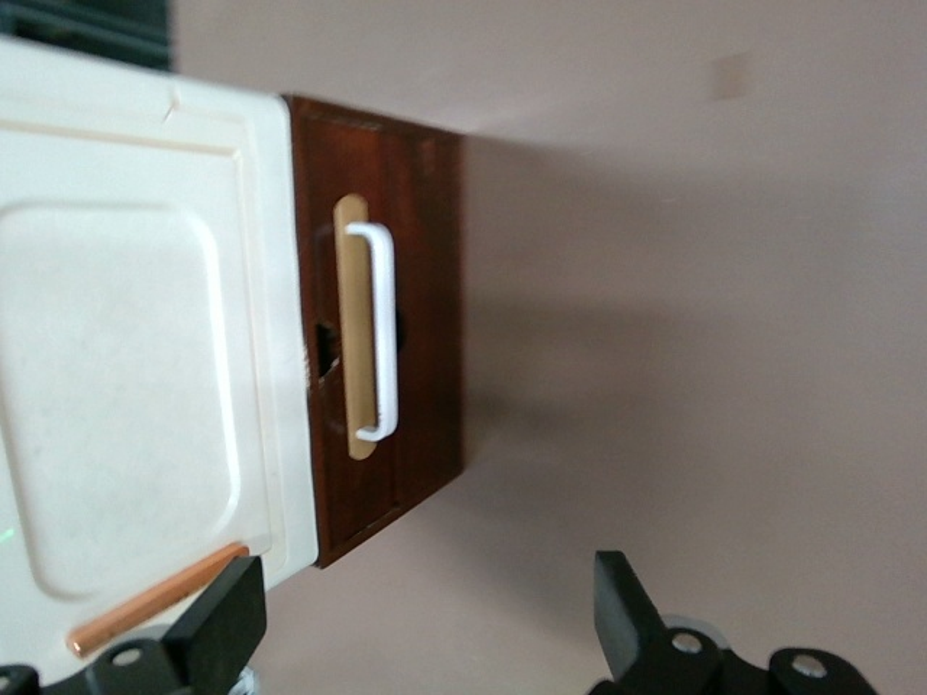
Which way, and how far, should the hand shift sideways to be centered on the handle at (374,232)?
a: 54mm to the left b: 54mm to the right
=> a
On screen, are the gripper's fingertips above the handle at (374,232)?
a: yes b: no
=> b
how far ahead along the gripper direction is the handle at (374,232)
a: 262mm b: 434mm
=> a
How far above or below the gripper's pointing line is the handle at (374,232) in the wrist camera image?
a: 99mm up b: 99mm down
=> a
